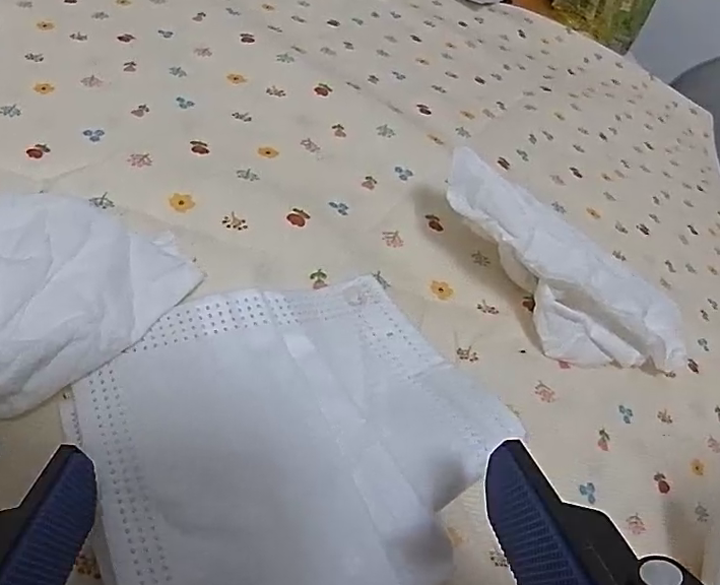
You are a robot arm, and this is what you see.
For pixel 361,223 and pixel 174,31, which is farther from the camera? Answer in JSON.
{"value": "pixel 174,31"}
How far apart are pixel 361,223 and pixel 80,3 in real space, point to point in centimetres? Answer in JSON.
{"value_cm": 17.4}
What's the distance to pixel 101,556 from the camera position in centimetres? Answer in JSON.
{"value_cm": 11.0}
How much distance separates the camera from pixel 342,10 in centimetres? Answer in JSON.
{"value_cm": 33.7}
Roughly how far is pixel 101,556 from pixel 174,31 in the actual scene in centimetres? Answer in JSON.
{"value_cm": 22.8}
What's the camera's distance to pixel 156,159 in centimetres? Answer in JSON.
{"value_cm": 19.6}
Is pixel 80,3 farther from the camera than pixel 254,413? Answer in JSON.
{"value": true}
